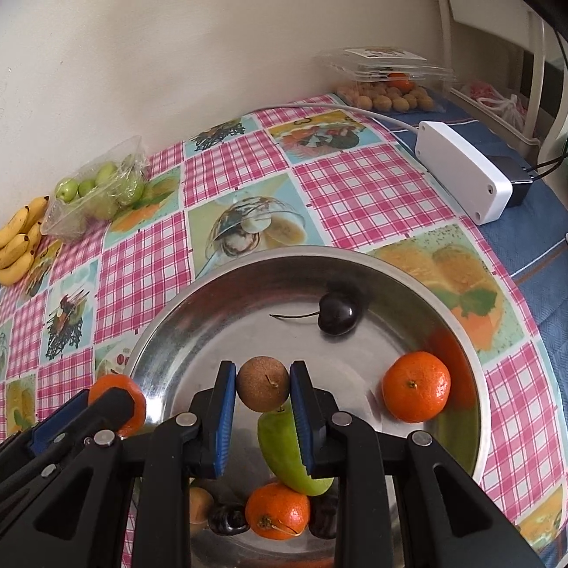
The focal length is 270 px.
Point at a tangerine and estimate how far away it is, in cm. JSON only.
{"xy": [416, 393], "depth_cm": 11.3}
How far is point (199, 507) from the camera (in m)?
0.127
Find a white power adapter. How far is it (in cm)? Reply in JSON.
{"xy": [462, 174], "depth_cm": 17.0}
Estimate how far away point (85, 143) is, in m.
0.325
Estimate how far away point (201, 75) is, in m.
0.292
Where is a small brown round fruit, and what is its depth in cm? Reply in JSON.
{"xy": [263, 384], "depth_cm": 11.1}
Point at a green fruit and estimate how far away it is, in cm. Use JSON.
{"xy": [282, 450], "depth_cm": 12.3}
